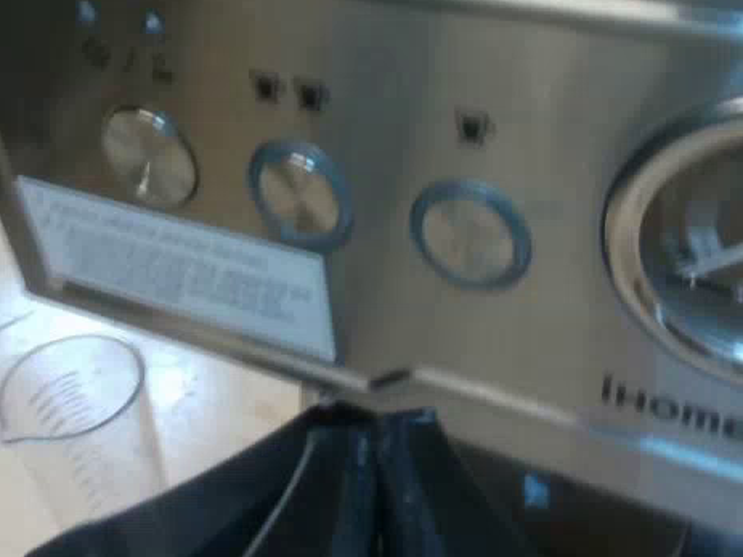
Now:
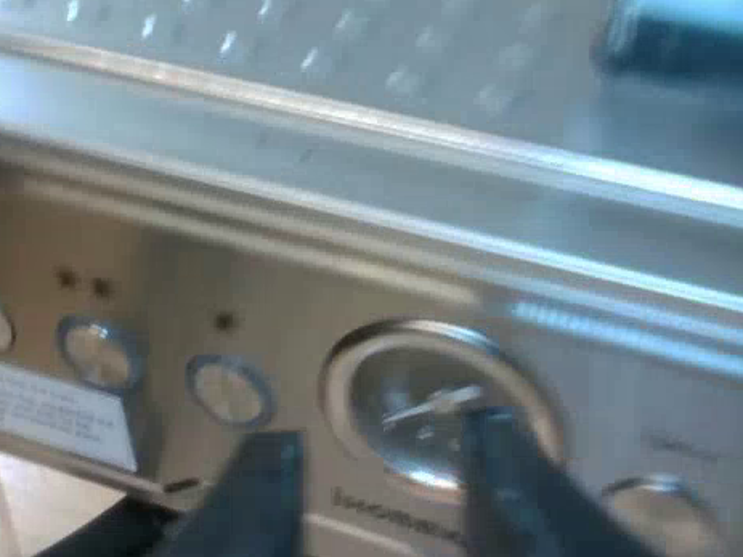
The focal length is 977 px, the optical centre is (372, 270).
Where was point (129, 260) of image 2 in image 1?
[350, 50]
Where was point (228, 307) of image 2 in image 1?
[478, 106]
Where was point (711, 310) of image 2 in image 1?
out of view
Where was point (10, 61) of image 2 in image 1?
out of view
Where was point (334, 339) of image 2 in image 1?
[632, 141]
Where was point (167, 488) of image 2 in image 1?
[373, 382]
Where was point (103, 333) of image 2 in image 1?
[308, 164]
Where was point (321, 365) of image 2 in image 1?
[611, 181]
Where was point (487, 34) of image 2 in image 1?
out of view
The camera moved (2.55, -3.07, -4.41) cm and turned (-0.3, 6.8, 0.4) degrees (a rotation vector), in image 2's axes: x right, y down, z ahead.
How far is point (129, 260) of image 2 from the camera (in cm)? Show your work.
Same point in image 1: (350, 50)
Lens distortion: small
Without the rotation = (350, 50) rotated by (0.3, -6.8, -0.4) degrees = (231, 43)
Parallax in y = 43 - 260 = -217 px
Pixels from centre = 43 - 270 = -227 px
Depth = (focal length * move down - pixels from centre * move ahead) / parallax = (977 * (-3.07) - (-227) * (-4.41)) / (-217) = (-2999.39 - 1001.07) / (-217) = -4000.46 / (-217) = 18.4 cm
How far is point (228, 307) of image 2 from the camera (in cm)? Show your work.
Same point in image 1: (478, 106)
Lens distortion: small
Without the rotation = (478, 106) rotated by (0.3, -6.8, -0.4) degrees = (361, 101)
Parallax in y = 101 - 307 = -206 px
Pixels from centre = 101 - 270 = -169 px
Depth = (focal length * move down - pixels from centre * move ahead) / parallax = (977 * (-3.07) - (-169) * (-4.41)) / (-206) = (-2999.39 - 745.29) / (-206) = -3744.68 / (-206) = 18.2 cm
